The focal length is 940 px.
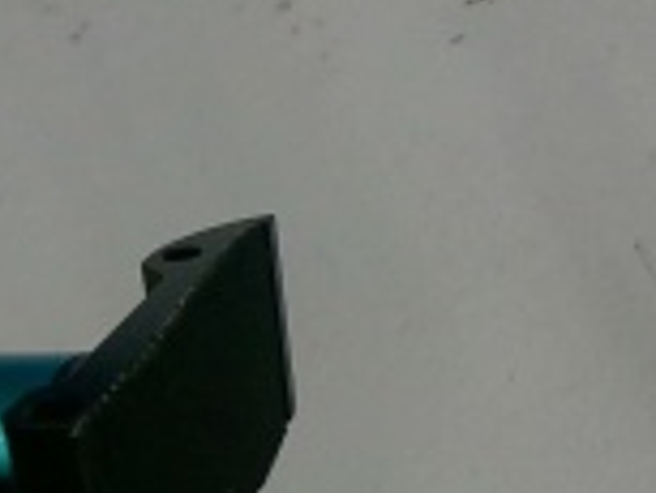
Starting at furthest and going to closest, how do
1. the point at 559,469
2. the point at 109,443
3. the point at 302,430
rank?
the point at 302,430, the point at 559,469, the point at 109,443

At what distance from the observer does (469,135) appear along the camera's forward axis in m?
0.278

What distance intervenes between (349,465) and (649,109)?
0.135m

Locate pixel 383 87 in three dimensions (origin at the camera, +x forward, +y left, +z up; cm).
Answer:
(28.9, -1.8, 4.9)

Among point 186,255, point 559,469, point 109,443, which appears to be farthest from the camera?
point 559,469

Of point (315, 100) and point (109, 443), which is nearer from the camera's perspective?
point (109, 443)

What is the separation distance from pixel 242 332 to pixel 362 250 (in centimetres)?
18.8

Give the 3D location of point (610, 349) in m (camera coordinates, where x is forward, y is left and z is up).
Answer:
(0.256, -0.080, -0.030)

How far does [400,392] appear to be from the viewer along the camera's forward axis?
0.273 metres

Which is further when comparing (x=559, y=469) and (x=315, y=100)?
(x=315, y=100)

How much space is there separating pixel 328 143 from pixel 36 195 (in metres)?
0.094

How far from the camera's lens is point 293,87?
0.297 meters

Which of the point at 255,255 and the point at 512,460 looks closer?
the point at 255,255

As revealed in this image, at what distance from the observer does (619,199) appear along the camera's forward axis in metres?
0.261

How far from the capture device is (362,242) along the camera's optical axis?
0.283m

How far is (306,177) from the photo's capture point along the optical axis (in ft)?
0.956

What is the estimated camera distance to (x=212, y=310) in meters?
0.090

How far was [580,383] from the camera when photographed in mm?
257

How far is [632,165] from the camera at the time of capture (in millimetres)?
262

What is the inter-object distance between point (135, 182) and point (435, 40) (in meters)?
0.103

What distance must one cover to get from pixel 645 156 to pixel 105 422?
221 millimetres

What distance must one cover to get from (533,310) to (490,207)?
33 millimetres

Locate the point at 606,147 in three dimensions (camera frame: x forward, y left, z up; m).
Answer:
(0.264, -0.082, 0.029)
